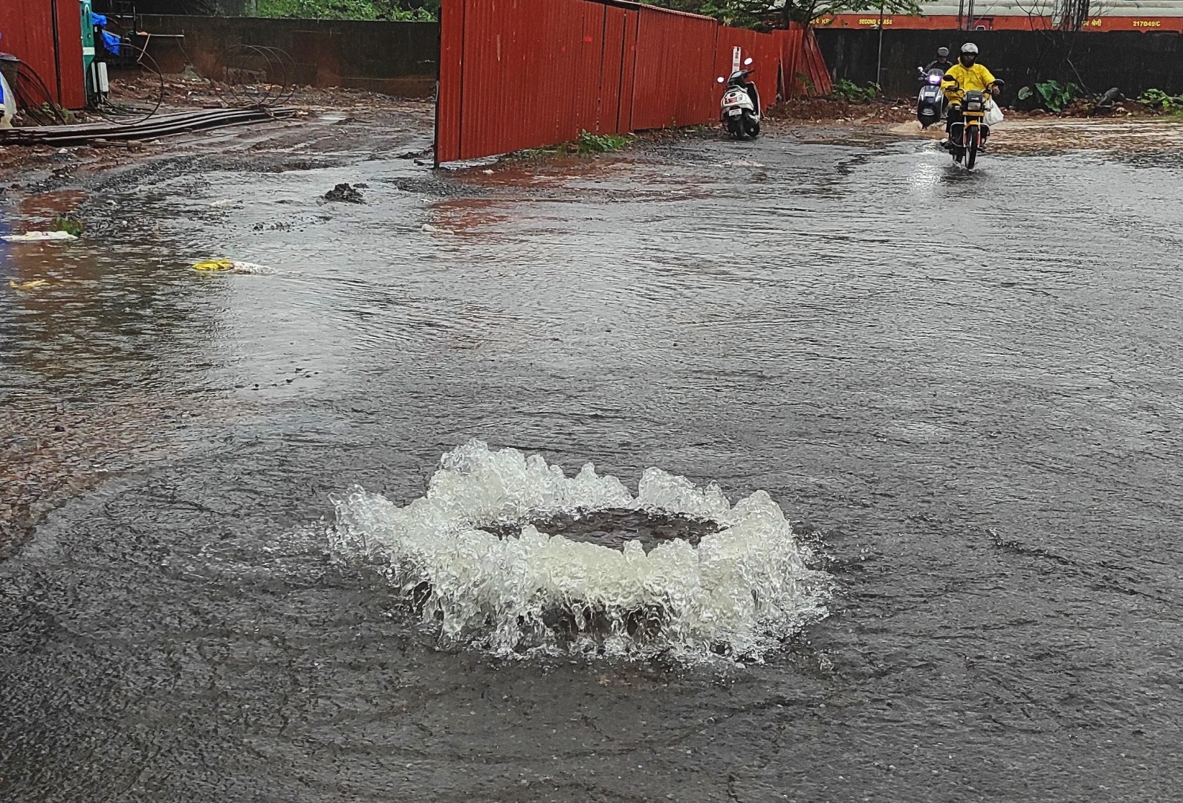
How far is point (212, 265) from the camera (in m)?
7.617
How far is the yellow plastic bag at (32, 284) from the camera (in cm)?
689.1
